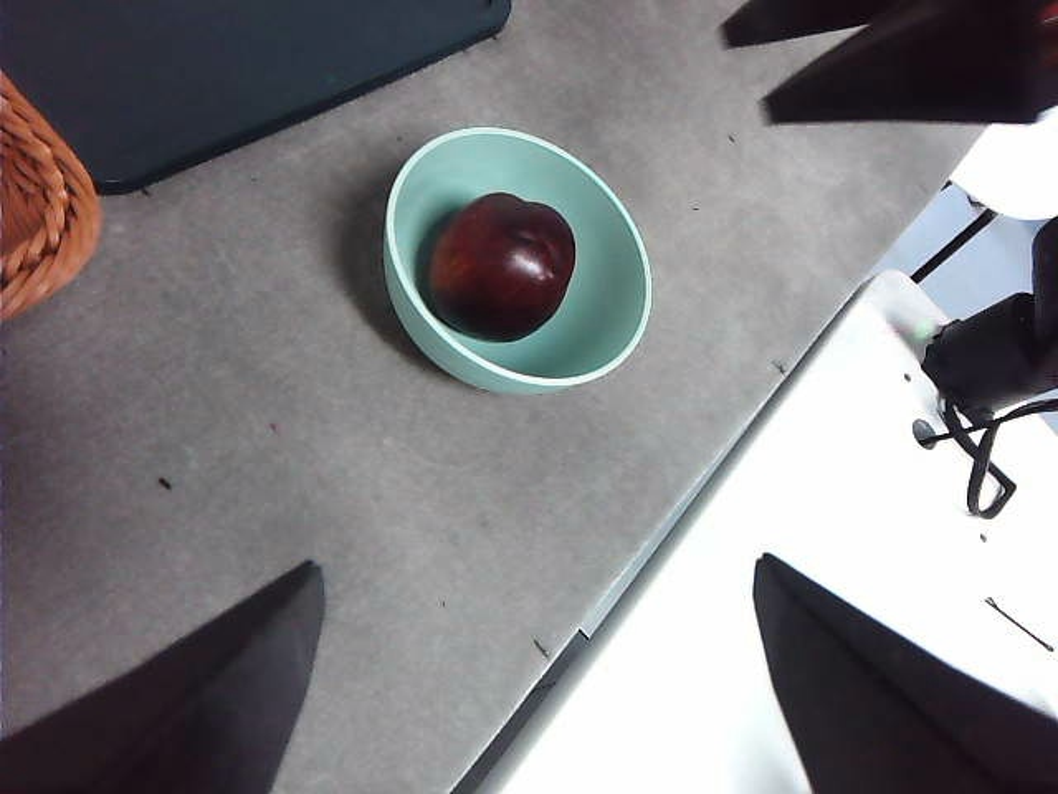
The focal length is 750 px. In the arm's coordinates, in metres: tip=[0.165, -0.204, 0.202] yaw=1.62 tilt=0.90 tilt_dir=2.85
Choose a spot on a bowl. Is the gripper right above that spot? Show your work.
Bowl: pixel (612, 316)
Where the gripper would land: (350, 691)
Offset right in the picture ~ 0.092 m
Offset up in the picture ~ 0.157 m
Picture right, in the arm's axes = (cos(yaw), sin(yaw)) = (cos(1.62), sin(1.62)) = (-0.049, 0.999)
Picture up, in the arm's axes = (-sin(yaw), cos(yaw)) = (-0.999, -0.049)
Move = offset right * picture right + offset up * picture up = 0.092 * (-0.049, 0.999) + 0.157 * (-0.999, -0.049) = (-0.161, 0.084) m
New position = tip + move = (0.165, -0.204) + (-0.161, 0.084) = (0.004, -0.120) m
Length of the move = sqrt((-0.161)**2 + 0.084**2) = 0.182 m
Lined up (within 0.02 m)? 0.182 >= 0.02, so no
